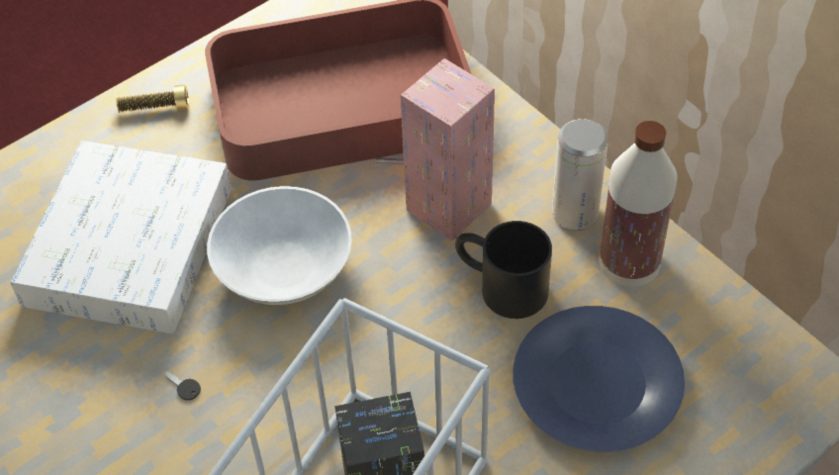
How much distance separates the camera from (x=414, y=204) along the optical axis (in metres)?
1.534

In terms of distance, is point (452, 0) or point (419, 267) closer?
point (419, 267)

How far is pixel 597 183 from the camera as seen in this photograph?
4.831ft

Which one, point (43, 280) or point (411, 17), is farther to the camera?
point (411, 17)

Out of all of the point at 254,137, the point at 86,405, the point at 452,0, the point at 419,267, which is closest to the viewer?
the point at 86,405

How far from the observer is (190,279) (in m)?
1.485

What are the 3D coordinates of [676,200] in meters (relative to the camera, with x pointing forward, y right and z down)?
(1.850, 0.349, -0.050)

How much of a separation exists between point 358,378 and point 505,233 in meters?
0.219

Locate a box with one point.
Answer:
(123, 237)

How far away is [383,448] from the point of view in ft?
4.045

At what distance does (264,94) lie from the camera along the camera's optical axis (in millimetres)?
1669

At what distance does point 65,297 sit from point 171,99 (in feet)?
1.025

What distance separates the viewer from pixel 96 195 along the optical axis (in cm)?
152.1

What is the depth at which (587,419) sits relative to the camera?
4.525ft

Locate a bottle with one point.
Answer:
(638, 209)

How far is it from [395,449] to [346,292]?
29.4 centimetres

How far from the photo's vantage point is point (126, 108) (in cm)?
164.2

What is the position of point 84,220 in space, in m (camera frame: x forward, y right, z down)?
(1.499, -0.369, -0.019)

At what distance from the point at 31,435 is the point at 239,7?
5.793 ft
